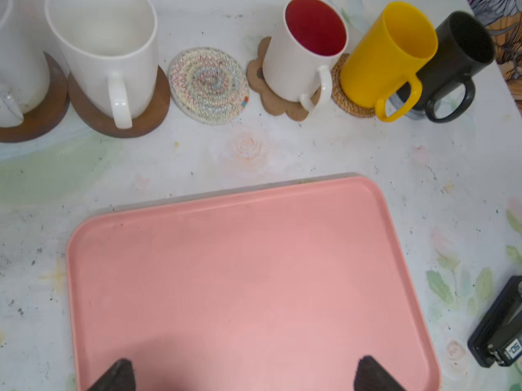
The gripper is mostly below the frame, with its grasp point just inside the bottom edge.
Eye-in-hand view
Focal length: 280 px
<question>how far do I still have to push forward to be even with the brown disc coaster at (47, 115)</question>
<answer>About 24.6 cm along the axis.</answer>
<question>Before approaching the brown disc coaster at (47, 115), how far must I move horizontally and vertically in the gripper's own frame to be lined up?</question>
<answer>The in-plane displacement from the gripper axis to the brown disc coaster at (47, 115) amounts to 20.5 cm left and 4.8 cm up.</answer>
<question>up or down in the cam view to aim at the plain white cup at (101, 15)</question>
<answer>Shift up, then it points at the plain white cup at (101, 15).</answer>
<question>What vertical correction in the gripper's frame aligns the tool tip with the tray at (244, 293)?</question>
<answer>The gripper's vertical error to the tray at (244, 293), expressed in its own frame, is 11.8 cm down.</answer>
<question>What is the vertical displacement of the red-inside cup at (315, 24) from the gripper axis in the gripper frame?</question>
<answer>13.6 cm up.</answer>
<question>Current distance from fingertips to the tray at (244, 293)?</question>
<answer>21.3 cm, roughly.</answer>
